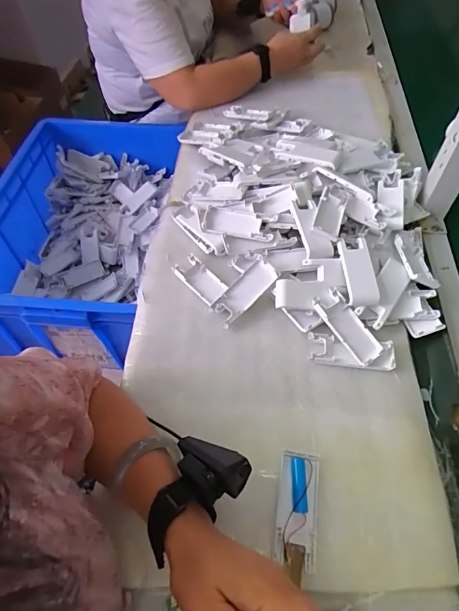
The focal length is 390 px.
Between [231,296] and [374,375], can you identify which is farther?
[231,296]

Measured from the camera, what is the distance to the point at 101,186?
0.909 metres

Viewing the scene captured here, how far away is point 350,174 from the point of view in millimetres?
617

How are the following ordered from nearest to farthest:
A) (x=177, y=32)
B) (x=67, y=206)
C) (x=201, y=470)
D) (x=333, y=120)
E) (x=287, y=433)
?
(x=201, y=470) → (x=287, y=433) → (x=177, y=32) → (x=333, y=120) → (x=67, y=206)

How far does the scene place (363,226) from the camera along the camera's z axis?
564 millimetres

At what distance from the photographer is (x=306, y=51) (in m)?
0.843

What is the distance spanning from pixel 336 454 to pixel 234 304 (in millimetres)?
218

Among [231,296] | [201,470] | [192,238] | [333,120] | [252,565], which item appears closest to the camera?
[252,565]

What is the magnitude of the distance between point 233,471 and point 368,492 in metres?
0.165

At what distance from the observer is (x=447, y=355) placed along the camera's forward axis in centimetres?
47.5

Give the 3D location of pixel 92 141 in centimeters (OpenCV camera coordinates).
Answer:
(-32.1, -38.5, 90.3)

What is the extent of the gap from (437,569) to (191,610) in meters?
0.246

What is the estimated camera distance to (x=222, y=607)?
250 mm

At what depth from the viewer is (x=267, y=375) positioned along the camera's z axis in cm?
46.5

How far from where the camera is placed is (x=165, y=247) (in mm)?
583

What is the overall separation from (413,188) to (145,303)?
0.449 metres

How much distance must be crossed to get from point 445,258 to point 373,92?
425 mm

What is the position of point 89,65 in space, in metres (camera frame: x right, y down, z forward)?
(-0.799, -1.371, 2.203)

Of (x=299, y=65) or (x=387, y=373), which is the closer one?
(x=387, y=373)

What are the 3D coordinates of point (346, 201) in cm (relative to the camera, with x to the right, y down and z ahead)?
(17.2, -15.4, 56.8)

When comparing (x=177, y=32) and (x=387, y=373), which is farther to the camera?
(x=177, y=32)

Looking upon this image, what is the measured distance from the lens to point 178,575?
27.4 cm

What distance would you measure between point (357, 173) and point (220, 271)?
27.9cm
